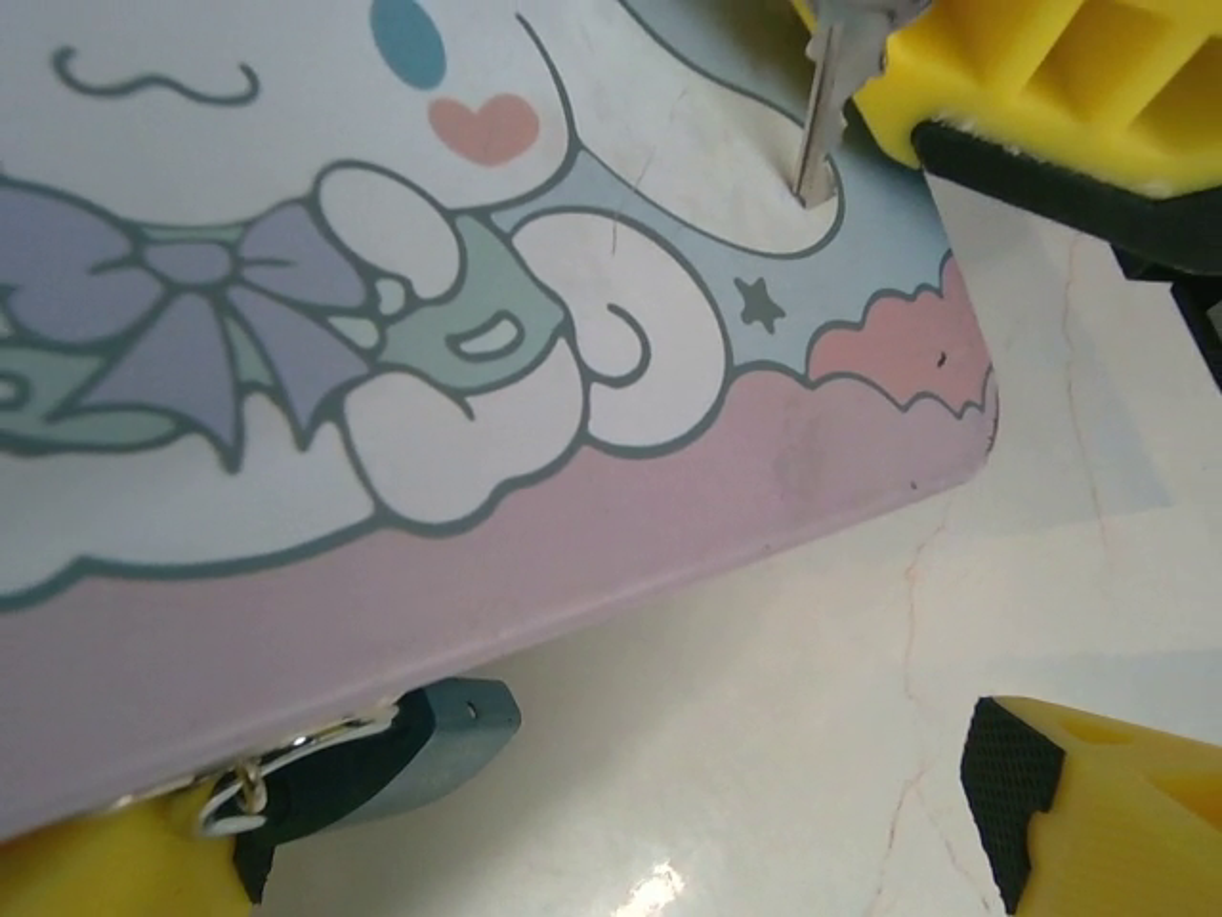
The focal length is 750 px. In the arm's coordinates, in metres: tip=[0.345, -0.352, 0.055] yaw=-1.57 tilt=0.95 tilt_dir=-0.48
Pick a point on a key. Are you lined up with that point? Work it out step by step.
Key: pixel (846, 48)
Spot straight below the gripper: (504, 736)
Offset right in the image ~ -0.008 m, ignoring height (the point only appears right of the landing spot because of the viewpoint)
Offset up in the image ~ 0.060 m
Image right, in the arm's axes = (cos(yaw), sin(yaw)) = (cos(-1.57), sin(-1.57)) = (0.001, -1.000)
Image up, in the arm's axes = (-sin(yaw), cos(yaw)) = (1.000, 0.001)
Move = offset right * image right + offset up * image up = -0.008 * (0.001, -1.000) + 0.060 * (1.000, 0.001) = (0.060, 0.008) m
Target = tip + move = (0.345, -0.352) + (0.060, 0.008) = (0.405, -0.344) m
Length of the move = sqrt(0.060**2 + 0.008**2) = 0.061 m
Lined up (within 0.02 m)? 0.061 >= 0.02, so no
